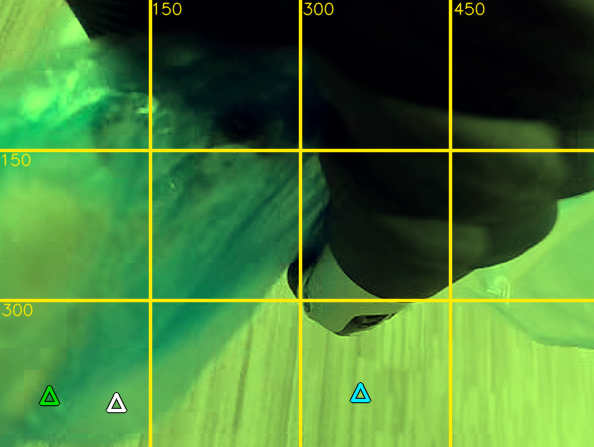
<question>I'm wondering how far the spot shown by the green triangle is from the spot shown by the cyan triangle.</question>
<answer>93.5 cm</answer>
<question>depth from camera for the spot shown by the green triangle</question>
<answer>12.3 cm</answer>
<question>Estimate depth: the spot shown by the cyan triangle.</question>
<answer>95.5 cm</answer>
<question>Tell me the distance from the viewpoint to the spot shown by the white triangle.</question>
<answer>14.8 cm</answer>
